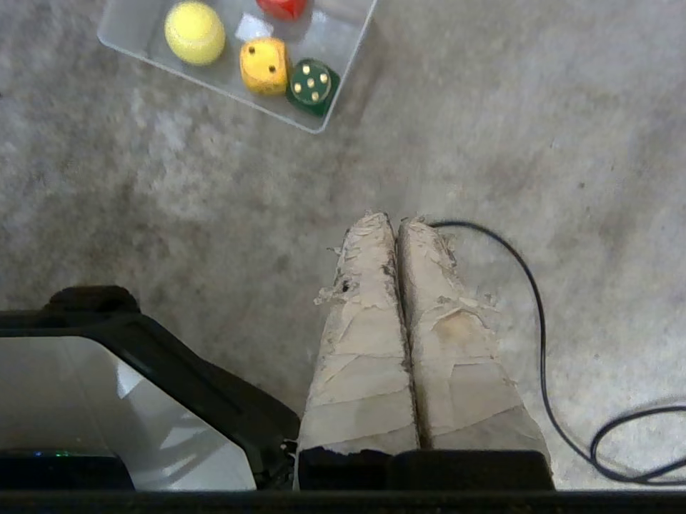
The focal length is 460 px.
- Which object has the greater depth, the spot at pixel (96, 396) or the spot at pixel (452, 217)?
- The spot at pixel (452, 217).
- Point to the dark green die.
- (311, 84)
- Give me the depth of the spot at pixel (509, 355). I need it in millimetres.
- 574 millimeters.
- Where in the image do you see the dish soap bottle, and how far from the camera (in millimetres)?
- No dish soap bottle in this image.
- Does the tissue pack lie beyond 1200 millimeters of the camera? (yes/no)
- Not in frame.
